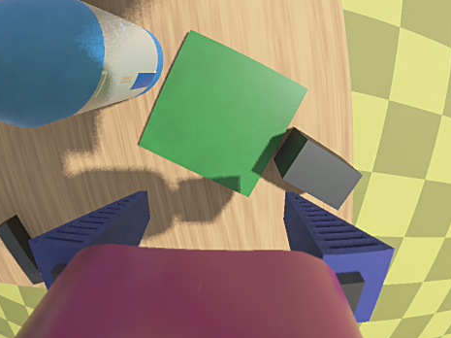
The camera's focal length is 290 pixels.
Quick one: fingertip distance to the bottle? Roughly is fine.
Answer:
0.11 m
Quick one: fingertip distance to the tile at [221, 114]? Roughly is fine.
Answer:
0.06 m
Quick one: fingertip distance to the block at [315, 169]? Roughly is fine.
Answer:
0.06 m
